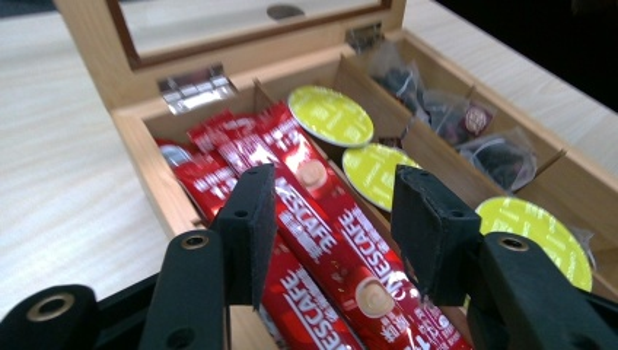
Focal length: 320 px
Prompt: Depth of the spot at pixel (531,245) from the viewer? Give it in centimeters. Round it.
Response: 7 cm or so.

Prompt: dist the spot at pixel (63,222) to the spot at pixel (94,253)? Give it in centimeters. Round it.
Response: Just about 3 cm.

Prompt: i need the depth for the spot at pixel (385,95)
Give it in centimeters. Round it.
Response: Around 21 cm.

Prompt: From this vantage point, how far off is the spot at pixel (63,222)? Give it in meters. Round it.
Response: Around 0.20 m.

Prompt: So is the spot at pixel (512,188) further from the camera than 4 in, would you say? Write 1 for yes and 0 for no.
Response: 1

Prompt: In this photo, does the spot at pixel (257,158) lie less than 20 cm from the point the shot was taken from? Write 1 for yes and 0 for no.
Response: 1

